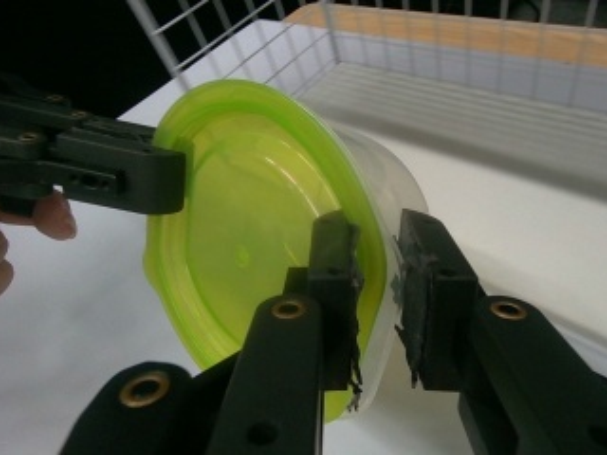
Operator: In terms of distance to the camera, which is greater: the container at (255, 228) or the spot at (592, 334)?
Robot: The spot at (592, 334)
Operator: Using depth, how far is the spot at (549, 74) from the spot at (556, 35)?
Robot: 110 mm
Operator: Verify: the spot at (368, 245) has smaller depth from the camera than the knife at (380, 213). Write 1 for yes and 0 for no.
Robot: No knife in view, so I can't say.
